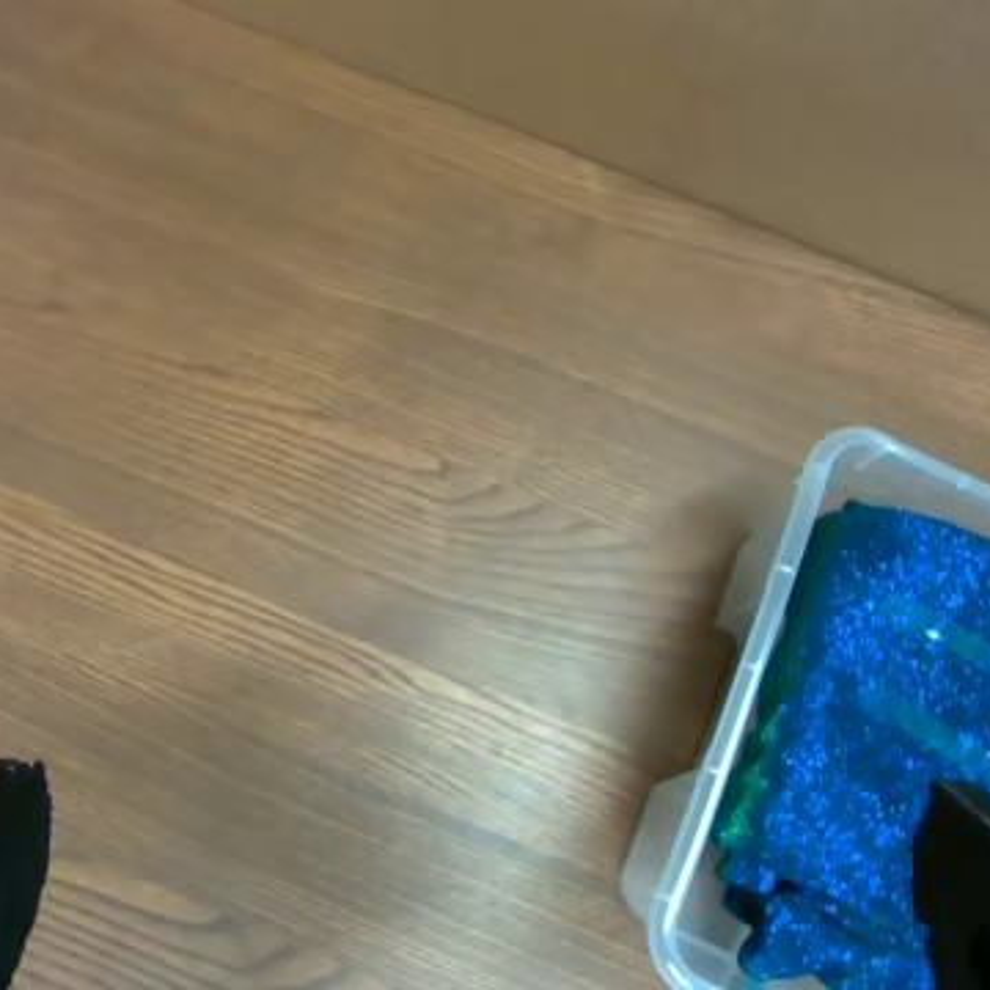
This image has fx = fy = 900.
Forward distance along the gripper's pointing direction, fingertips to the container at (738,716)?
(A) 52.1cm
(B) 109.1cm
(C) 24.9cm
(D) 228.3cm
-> (C)
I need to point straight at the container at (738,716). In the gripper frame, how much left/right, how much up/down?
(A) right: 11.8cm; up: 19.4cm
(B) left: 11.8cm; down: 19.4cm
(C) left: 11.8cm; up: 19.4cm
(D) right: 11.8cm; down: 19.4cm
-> (D)
